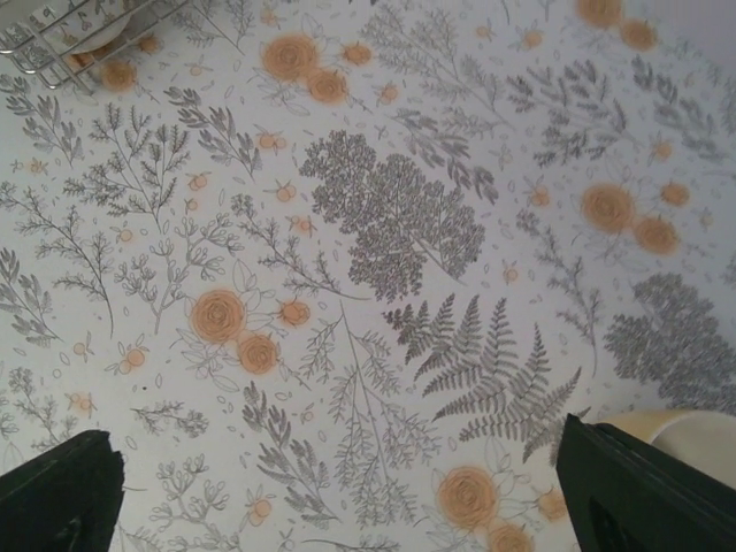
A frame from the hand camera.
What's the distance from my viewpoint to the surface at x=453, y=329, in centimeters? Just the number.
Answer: 36.1
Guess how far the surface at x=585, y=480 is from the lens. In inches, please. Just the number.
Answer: 3.8
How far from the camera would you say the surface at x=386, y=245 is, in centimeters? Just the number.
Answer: 37.3
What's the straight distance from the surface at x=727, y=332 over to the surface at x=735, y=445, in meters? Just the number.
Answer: 0.133
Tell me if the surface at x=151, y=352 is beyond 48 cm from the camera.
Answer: No
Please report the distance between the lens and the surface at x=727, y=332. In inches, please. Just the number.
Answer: 14.6
